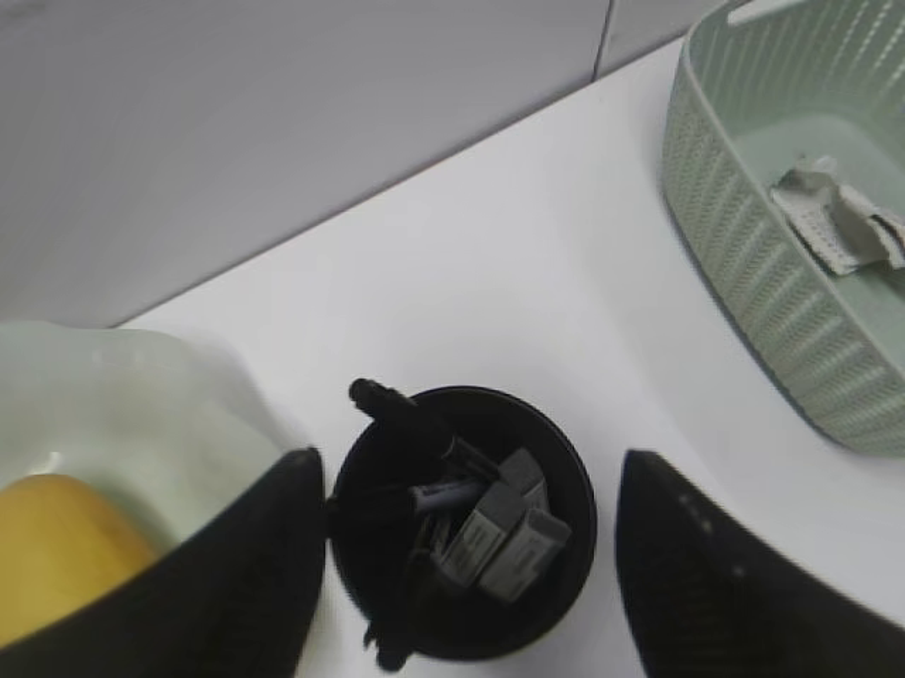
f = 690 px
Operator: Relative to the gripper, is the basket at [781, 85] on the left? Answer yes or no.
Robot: no
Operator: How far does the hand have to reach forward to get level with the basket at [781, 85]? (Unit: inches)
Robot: It's 11.6 in.
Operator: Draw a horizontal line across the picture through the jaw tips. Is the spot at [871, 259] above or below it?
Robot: In the picture, the spot at [871, 259] is above the jaw tips.
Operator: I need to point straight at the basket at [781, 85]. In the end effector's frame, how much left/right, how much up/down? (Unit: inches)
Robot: It's 6.7 in right and 2.2 in up.
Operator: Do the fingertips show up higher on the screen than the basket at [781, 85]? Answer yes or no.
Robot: No.
